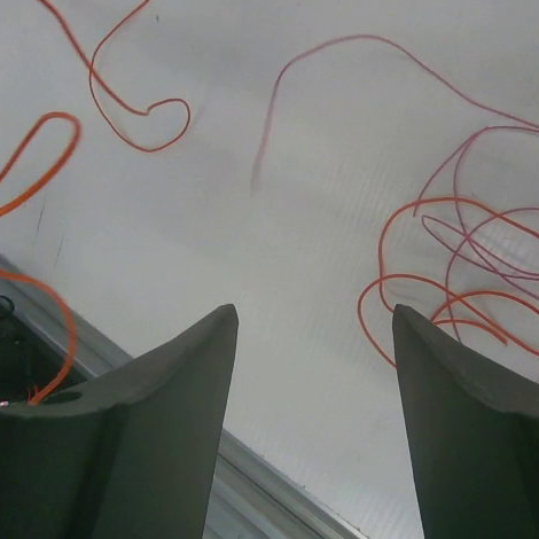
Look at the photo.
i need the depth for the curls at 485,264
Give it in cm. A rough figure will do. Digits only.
25

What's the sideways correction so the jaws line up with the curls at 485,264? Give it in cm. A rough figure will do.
right by 10

